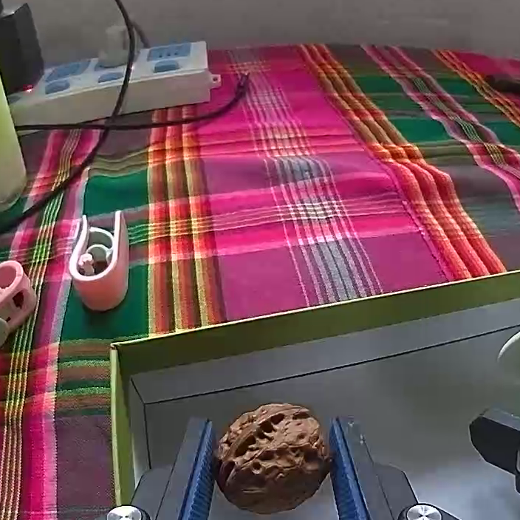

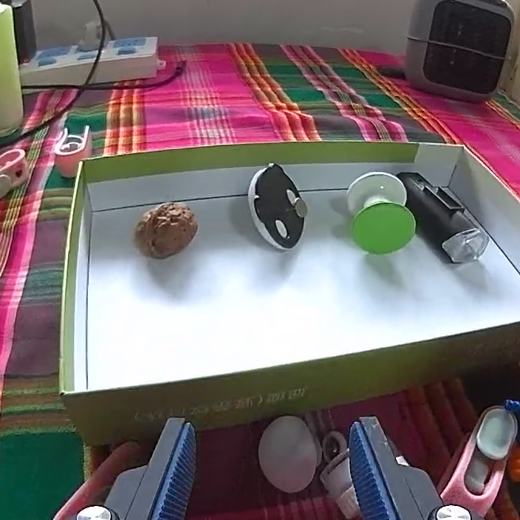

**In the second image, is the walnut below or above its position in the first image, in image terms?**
Above

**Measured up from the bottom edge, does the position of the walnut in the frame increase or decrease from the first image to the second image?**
Increase

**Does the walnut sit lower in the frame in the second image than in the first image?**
No

